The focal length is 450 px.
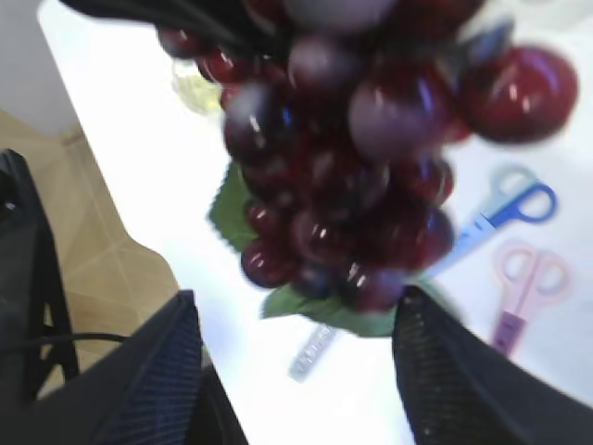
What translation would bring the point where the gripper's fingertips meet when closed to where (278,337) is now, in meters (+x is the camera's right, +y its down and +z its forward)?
(-0.016, 0.086, 0.263)

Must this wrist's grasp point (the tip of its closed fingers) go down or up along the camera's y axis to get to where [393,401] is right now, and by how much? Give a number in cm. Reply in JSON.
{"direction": "down", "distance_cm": 12.3}

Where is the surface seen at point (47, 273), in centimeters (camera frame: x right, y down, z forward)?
(-24.7, 6.7, 45.1)

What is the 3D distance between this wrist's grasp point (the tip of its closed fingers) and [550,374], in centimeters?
28.8

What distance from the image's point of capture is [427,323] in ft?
0.314

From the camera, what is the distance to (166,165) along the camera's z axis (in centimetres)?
48.1

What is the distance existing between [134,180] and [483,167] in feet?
1.130

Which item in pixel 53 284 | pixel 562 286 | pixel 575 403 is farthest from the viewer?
pixel 53 284

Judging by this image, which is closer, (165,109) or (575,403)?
(575,403)

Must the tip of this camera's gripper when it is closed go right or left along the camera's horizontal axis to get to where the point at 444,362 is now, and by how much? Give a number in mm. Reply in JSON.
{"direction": "right", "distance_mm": 28}

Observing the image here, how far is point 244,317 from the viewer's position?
1.307ft

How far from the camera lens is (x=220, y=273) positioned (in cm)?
41.9

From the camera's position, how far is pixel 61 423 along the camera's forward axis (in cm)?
6.5

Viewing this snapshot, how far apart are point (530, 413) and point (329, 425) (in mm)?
318

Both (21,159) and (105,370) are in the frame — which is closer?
(105,370)

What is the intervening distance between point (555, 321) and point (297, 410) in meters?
0.205

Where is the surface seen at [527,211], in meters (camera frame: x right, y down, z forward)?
(0.183, 0.005, 0.366)

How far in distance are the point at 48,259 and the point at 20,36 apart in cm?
87.0

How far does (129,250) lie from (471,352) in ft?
4.583

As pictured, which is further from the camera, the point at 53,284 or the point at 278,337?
the point at 53,284

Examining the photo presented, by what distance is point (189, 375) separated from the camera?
10.7 cm

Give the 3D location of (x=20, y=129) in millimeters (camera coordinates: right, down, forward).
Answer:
(-1003, -275, 1657)

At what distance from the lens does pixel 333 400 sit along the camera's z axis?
1.171 feet

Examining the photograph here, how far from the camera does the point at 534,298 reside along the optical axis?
1.121 feet

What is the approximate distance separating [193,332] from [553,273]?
1.056ft

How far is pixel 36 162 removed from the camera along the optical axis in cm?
159.5

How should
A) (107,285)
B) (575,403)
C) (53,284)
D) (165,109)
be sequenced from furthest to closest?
(107,285) > (165,109) > (53,284) > (575,403)
